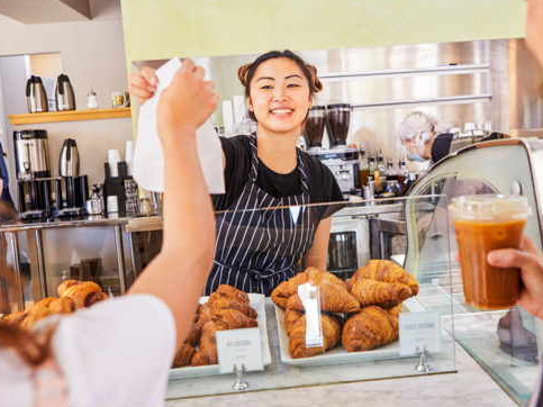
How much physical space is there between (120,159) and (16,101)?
10.0 ft

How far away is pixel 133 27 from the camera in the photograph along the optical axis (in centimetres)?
430

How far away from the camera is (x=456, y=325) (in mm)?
1453

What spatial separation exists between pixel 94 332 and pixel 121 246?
174 inches

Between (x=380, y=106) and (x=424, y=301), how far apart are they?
139 inches

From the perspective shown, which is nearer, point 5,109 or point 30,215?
point 30,215

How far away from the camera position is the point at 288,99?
2.58 metres

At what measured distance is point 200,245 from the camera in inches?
31.8

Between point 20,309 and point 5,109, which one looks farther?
point 5,109

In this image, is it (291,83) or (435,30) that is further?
(435,30)

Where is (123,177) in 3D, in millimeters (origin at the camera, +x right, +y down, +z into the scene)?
(-1324, -236, 5326)

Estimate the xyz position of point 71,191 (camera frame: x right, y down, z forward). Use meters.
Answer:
(-1.76, -0.10, 5.26)

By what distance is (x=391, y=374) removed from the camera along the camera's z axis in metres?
1.29

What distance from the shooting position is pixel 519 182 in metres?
1.32

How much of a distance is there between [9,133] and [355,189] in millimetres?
5094

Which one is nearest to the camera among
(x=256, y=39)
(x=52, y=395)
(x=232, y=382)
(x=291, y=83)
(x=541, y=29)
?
(x=52, y=395)

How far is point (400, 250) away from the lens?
1.37m

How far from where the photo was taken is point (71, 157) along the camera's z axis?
204 inches

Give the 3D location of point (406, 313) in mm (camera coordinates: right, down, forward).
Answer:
(303, 246, 1311)

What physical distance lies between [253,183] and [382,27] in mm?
2440

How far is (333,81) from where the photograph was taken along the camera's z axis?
14.9ft

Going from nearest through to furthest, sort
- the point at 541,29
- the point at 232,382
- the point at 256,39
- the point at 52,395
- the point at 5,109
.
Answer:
1. the point at 52,395
2. the point at 541,29
3. the point at 232,382
4. the point at 256,39
5. the point at 5,109

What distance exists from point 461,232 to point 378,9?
3718 millimetres
